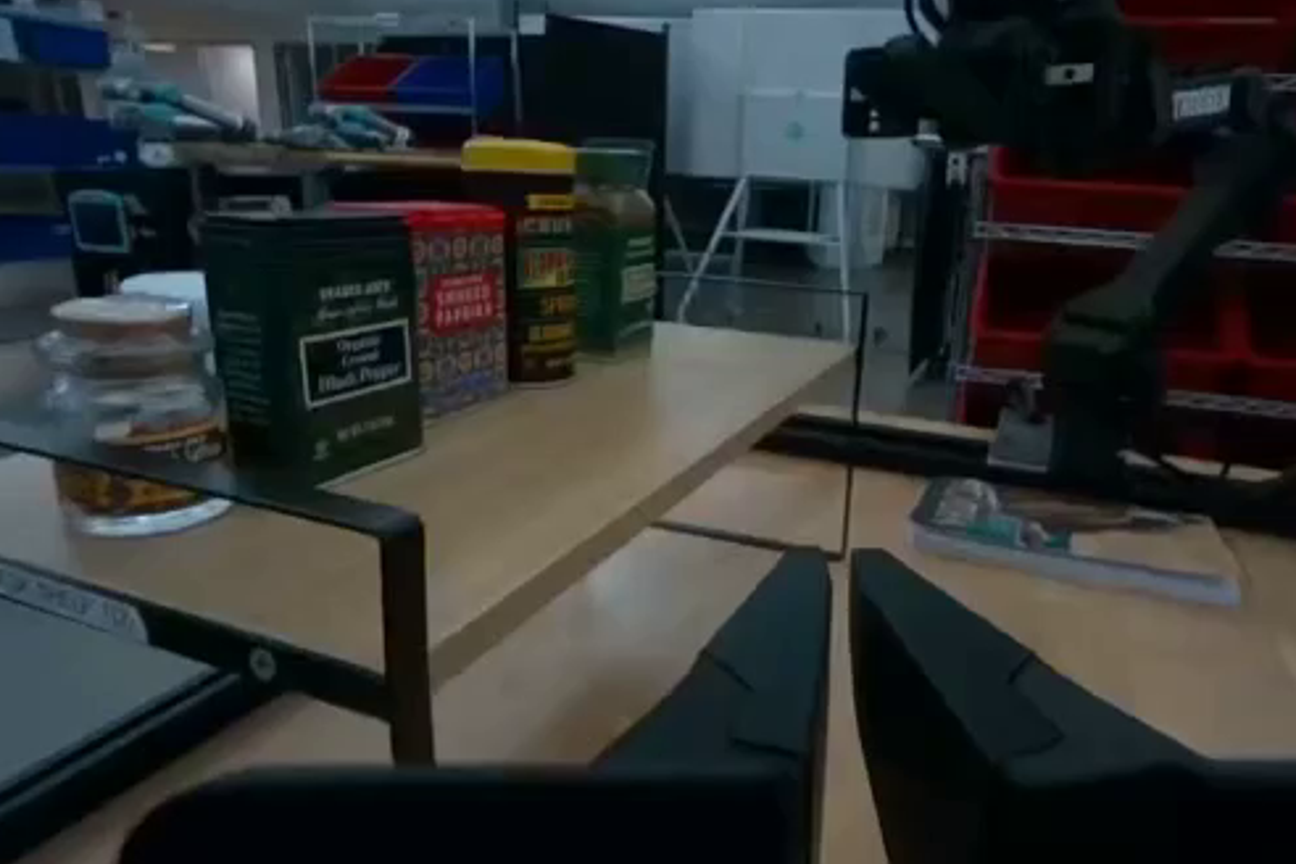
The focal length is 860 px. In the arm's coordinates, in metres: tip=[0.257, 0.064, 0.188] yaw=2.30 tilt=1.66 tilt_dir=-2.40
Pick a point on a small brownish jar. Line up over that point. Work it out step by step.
Small brownish jar: at (130, 412)
Spot straight below the gripper: below the image
Error right in the image ≈ -0.180 m
Error up in the image ≈ 0.119 m
Image right, in the arm's axes = (cos(yaw), sin(yaw)) = (cos(2.30), sin(2.30)) = (-0.666, 0.746)
Image up, in the arm's axes = (-sin(yaw), cos(yaw)) = (-0.746, -0.666)
Move = error right × image right + error up × image up = -0.180 × (-0.666, 0.746) + 0.119 × (-0.746, -0.666) = (0.031, -0.214) m
Target = tip + move = (0.257, 0.064) + (0.031, -0.214) = (0.288, -0.150) m
Distance to move = √(0.031² + (-0.214)²) = 0.216 m
Already lined up (within 0.02 m)? 0.216 ≥ 0.02, so no
